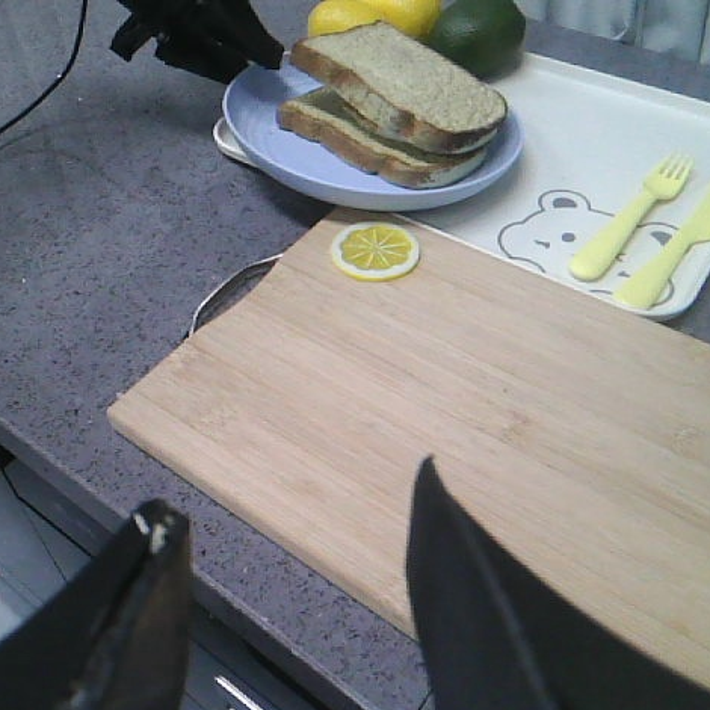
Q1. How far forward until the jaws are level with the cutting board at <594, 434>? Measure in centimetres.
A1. 25.0

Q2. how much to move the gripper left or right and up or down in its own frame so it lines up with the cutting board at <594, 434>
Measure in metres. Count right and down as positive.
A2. (0.158, 0.108)

